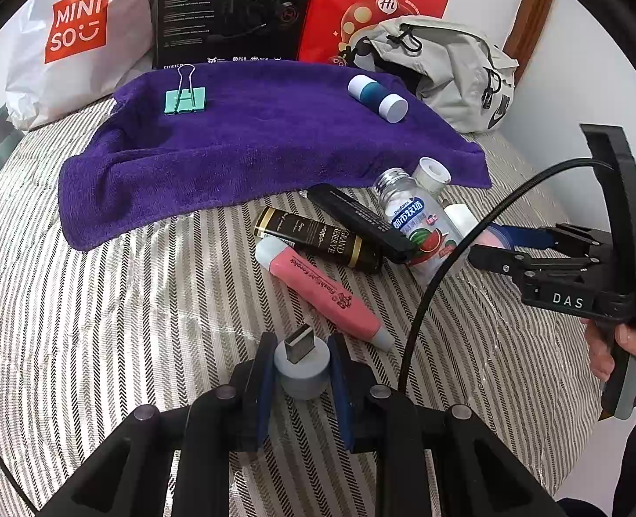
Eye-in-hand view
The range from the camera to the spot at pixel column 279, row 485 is 8.5 centimeters.
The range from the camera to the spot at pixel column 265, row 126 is 22.0 centimeters.
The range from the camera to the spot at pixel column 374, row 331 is 12.7 centimeters.
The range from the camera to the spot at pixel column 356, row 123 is 26.1 centimeters.
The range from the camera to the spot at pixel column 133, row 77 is 24.1 centimeters.
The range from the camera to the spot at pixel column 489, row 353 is 14.5 centimeters.
